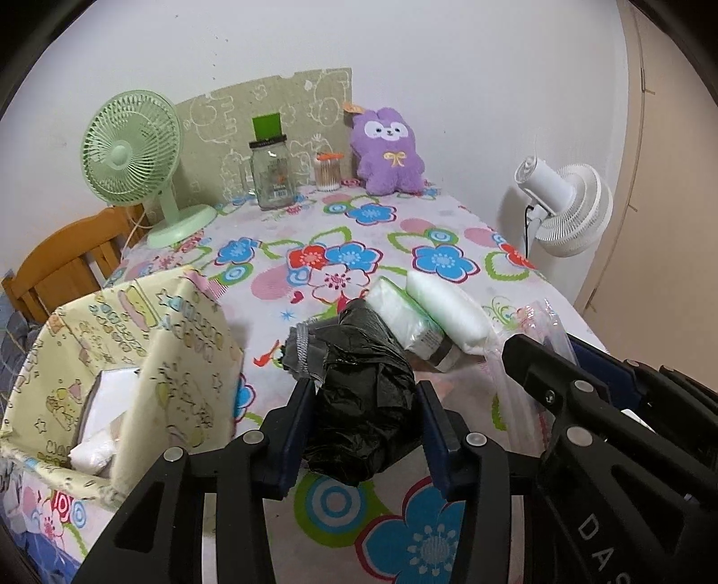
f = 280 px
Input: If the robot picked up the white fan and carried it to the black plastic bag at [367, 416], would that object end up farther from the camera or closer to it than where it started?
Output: closer
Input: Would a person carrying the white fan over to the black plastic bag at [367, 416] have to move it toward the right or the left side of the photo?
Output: left
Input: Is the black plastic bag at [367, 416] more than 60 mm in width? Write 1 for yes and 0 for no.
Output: 0
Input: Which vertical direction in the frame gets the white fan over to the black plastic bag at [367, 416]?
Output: down
